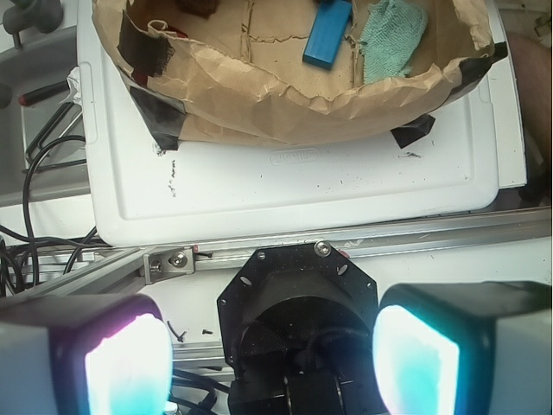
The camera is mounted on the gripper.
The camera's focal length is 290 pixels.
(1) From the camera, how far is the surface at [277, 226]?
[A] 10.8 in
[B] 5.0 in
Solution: [A]
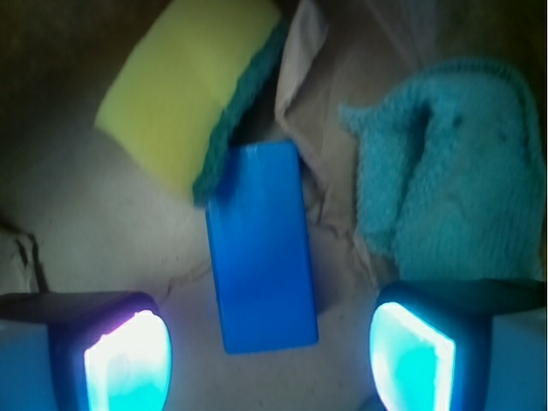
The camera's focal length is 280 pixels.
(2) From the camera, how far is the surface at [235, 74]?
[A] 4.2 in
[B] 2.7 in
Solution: [B]
